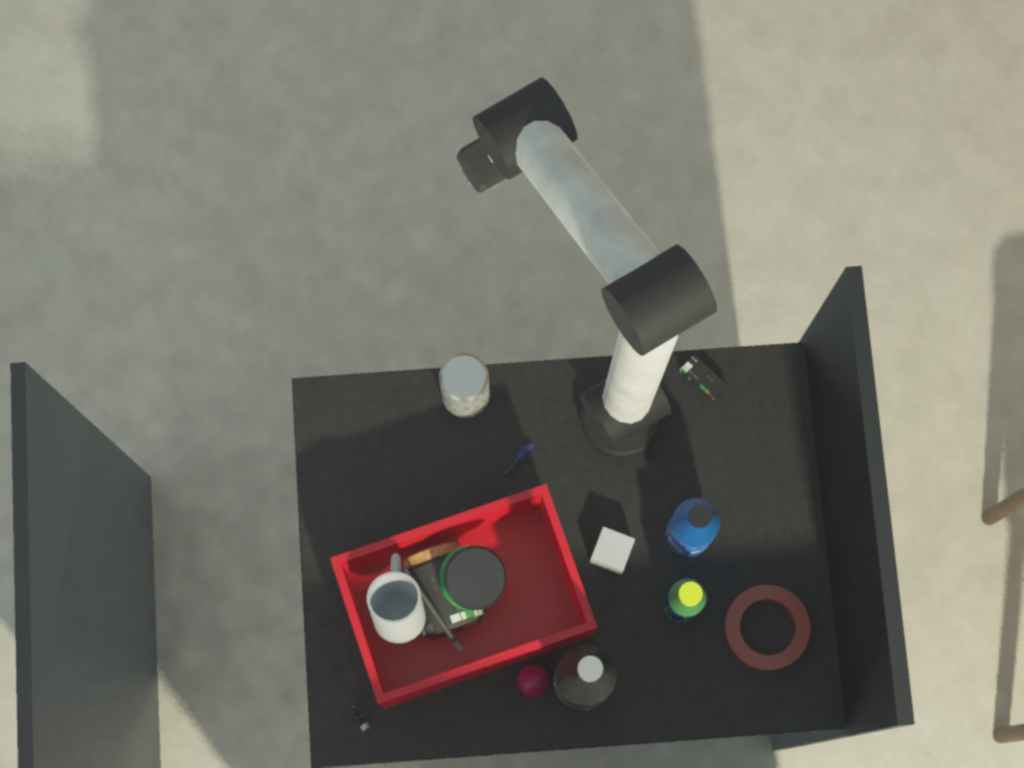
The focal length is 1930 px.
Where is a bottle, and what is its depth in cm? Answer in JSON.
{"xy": [692, 527], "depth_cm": 250.9}
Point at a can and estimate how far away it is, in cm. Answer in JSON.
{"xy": [473, 577], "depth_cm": 252.3}
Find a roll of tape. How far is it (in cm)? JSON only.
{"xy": [794, 613], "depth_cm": 261.5}
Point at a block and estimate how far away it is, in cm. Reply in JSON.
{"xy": [612, 550], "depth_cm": 261.1}
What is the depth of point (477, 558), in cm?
252.6
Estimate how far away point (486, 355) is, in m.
3.49
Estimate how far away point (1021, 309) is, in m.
3.51
